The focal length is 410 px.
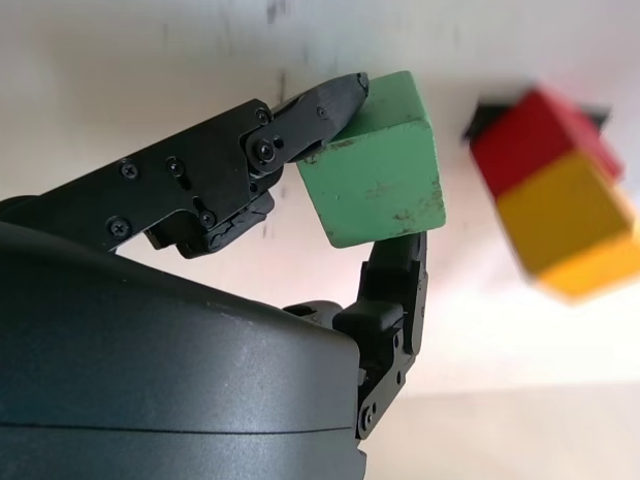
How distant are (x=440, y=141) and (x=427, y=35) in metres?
0.068

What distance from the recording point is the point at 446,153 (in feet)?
0.803

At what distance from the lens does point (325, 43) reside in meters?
0.182

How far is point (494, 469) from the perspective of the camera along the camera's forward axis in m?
0.704

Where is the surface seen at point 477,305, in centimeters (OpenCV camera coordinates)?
(16.8, 6.9, 42.8)

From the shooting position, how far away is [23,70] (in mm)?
177

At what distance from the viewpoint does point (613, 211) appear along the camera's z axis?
16.1 centimetres

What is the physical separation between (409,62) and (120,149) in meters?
0.156

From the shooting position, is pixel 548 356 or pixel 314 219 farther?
pixel 548 356

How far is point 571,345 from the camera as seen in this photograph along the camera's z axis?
574mm

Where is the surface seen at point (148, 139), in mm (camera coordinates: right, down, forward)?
(-91, -53, 215)

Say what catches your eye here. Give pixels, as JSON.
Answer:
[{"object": "green cube-shaped block", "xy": [378, 179]}]

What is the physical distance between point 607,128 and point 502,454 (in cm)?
67.6

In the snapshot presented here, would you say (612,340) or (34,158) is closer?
(34,158)

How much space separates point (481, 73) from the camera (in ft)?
0.662

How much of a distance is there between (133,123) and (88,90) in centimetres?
2.4

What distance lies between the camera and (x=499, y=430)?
0.735 metres

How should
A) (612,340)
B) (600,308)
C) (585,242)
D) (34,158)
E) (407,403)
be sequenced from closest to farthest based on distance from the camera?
(585,242) < (34,158) < (600,308) < (612,340) < (407,403)
